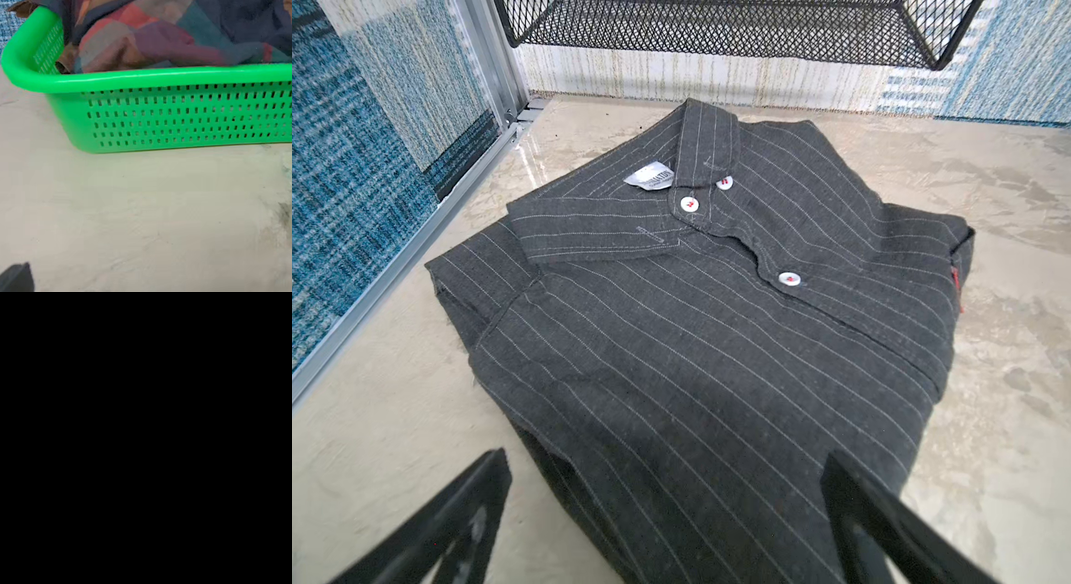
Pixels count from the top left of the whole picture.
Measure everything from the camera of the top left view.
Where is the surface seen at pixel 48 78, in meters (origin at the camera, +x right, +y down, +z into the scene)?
(-0.066, -0.045, 0.220)

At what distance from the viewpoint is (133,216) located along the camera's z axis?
251 mm

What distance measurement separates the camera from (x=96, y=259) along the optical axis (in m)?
0.230

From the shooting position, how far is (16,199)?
0.277 meters

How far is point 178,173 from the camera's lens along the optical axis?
0.279 m

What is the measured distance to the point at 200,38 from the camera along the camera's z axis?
0.748ft

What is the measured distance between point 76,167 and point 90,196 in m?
0.037

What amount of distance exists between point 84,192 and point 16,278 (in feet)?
0.582

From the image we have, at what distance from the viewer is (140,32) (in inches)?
9.02

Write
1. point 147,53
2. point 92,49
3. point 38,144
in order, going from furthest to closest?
point 38,144 > point 92,49 > point 147,53

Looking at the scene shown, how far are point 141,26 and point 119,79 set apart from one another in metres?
0.054

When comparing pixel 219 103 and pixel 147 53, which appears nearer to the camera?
pixel 147 53

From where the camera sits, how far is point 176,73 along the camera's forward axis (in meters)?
0.208

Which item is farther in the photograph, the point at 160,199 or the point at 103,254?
the point at 160,199

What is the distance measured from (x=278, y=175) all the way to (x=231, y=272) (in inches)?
3.85

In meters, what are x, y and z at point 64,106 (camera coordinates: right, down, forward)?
(-0.063, -0.030, 0.250)

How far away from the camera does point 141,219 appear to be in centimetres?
24.9
